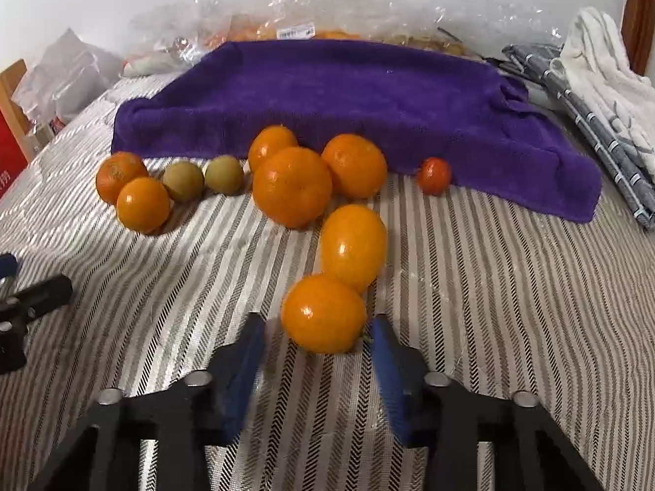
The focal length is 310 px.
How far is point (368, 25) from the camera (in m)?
0.341
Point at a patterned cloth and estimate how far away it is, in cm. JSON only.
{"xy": [509, 298], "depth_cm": 13.4}
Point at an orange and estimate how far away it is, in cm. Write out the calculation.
Pixel: (323, 314)
Edges: (288, 293), (357, 338)
Apparent span = sqrt((357 - 288)**2 + (338 - 293)**2) = 82 px
Actual span ~ 3.1 cm
Distance = focal length * actual span / apparent span = 310 * 3.1 / 82 = 11.7 cm
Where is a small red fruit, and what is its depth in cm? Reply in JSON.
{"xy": [433, 176], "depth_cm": 17.2}
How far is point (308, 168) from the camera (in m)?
0.147
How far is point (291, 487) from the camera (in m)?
0.086
